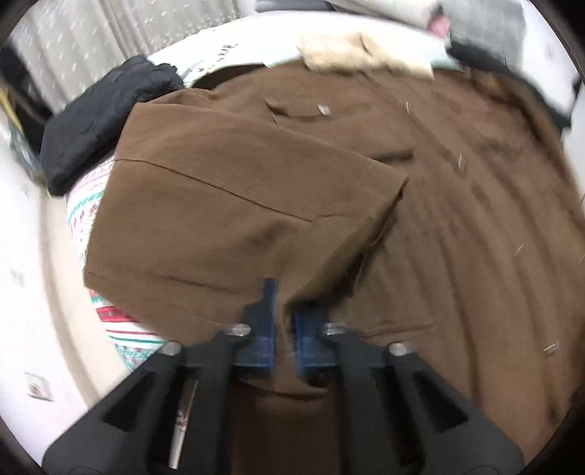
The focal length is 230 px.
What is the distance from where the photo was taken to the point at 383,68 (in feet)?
0.898

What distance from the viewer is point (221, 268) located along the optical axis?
12.7 centimetres

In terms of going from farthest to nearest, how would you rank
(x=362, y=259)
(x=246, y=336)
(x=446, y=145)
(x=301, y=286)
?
(x=446, y=145) > (x=362, y=259) > (x=301, y=286) > (x=246, y=336)

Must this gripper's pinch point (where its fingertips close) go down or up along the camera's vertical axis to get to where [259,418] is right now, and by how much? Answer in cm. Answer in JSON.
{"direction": "down", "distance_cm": 6.2}

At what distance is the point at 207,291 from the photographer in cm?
12.3

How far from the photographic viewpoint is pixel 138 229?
133 millimetres

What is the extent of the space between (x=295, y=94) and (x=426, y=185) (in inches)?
7.19

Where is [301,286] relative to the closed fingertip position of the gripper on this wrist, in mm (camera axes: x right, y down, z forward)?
(8, -11, -27)

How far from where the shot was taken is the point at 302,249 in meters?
0.127

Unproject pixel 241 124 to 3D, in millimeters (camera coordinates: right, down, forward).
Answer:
(-35, -87, 160)

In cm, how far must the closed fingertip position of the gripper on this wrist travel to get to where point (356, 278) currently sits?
4.3

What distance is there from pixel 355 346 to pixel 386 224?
0.325ft

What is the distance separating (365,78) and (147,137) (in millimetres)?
299

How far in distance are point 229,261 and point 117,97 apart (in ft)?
1.129

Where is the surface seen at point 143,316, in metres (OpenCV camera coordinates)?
(-0.090, 0.052, 0.115)

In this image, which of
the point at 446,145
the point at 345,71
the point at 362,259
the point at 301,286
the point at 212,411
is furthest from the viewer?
the point at 345,71

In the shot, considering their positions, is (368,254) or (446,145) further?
(446,145)

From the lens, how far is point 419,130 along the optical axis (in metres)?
0.194

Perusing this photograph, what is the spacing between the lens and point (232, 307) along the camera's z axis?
0.121m

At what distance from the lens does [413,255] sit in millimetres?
135

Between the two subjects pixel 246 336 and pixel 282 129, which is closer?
pixel 246 336

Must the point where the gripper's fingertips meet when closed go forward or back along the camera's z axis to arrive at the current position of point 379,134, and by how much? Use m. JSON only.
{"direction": "forward", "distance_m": 0.060}

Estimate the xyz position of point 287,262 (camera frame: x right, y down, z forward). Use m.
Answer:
(0.001, 0.016, 0.128)

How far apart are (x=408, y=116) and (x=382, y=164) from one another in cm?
12.2

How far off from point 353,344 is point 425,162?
184 millimetres

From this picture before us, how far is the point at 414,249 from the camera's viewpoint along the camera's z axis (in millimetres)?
137

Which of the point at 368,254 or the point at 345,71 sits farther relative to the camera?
the point at 345,71
